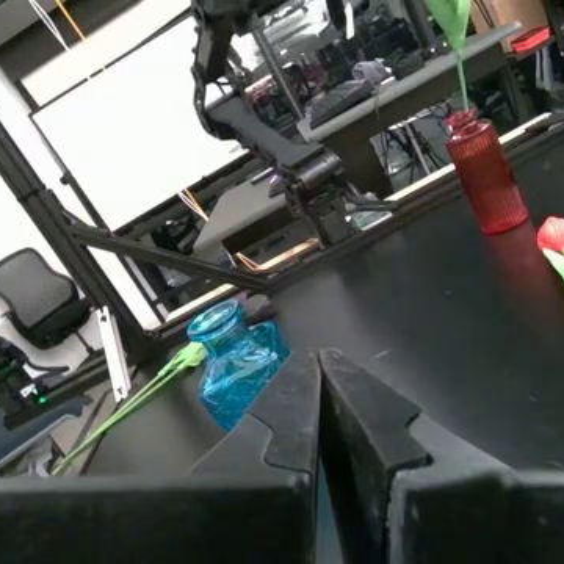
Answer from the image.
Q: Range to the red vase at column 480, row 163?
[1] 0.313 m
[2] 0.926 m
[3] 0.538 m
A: 3
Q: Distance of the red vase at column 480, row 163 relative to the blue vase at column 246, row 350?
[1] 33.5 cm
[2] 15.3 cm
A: 1
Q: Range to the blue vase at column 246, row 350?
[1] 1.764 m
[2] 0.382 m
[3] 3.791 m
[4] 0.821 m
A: 2
